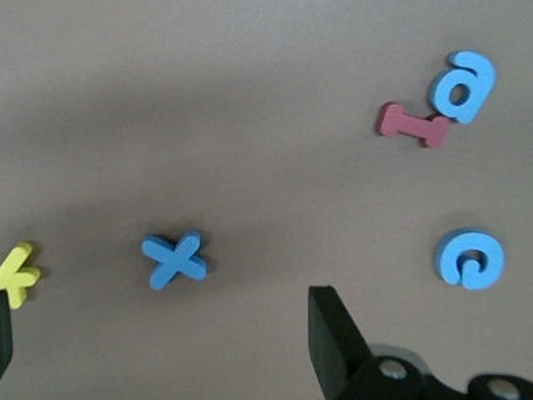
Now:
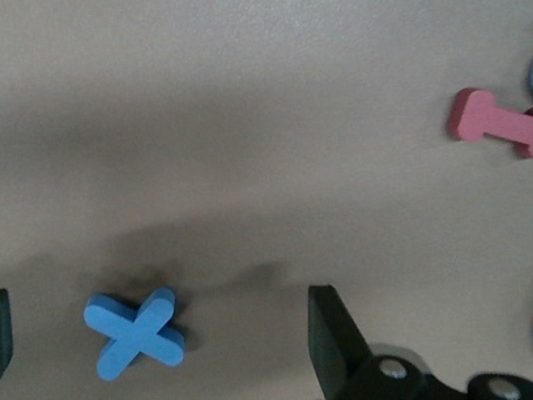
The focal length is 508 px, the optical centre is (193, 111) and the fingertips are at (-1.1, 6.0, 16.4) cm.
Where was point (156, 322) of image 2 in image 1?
[188, 252]
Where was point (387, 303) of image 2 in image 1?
[338, 242]
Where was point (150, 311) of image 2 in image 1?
[185, 244]
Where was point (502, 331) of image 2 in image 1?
[411, 259]
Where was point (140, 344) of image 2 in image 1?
[178, 266]
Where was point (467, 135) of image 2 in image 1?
[387, 132]
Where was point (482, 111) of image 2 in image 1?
[396, 117]
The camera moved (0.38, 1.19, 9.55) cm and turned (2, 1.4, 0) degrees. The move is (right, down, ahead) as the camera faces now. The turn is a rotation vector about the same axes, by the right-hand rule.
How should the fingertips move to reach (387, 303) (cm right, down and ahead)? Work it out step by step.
In image 1: (338, 242)
Lens distortion: small
Corrected for the turn = (338, 242) rotated by (-2, -1.4, 0) degrees = (326, 260)
Parallax in x = 326 - 387 = -61 px
Pixels from centre = 326 - 193 = 133 px
Depth = (focal length * move right - pixels from centre * move ahead) / parallax = (508 * 0.38 - 133 * 9.55) / (-61) = (193.04 - 1270.15) / (-61) = -1077.11 / (-61) = 17.7 cm
Right of the camera = (x - centre x) * depth / focal length = (387 - 193) * 17.7 / 508 = 6.8 cm
Down from the camera = (y - centre y) * depth / focal length = (303 - 111) * 17.7 / 508 = 6.7 cm
From the fingertips = (right, down, depth) - fingertips = (6.8, 6.7, 17.7) - (-1.1, 6.0, 16.4) = (7.9, 0.7, 1.3) cm
Between the fingers? no
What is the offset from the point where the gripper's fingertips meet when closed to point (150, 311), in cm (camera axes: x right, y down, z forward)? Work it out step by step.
In image 1: (185, 244)
Lens distortion: small
Corrected for the turn = (185, 244) rotated by (-2, -1.4, 0) degrees = (172, 263)
Parallax in y = 263 - 311 = -48 px
Pixels from centre = 263 - 111 = 152 px
Depth = (focal length * move down - pixels from centre * move ahead) / parallax = (508 * 1.19 - 152 * 9.55) / (-48) = (604.52 - 1451.6) / (-48) = -847.08 / (-48) = 17.6 cm
Right of the camera = (x - centre x) * depth / focal length = (150 - 193) * 17.6 / 508 = -1.5 cm
Down from the camera = (y - centre y) * depth / focal length = (311 - 111) * 17.6 / 508 = 6.9 cm
From the fingertips = (right, down, depth) - fingertips = (-1.5, 6.9, 17.6) - (-1.1, 6.0, 16.4) = (-0.4, 0.9, 1.2) cm
Between the fingers? maybe
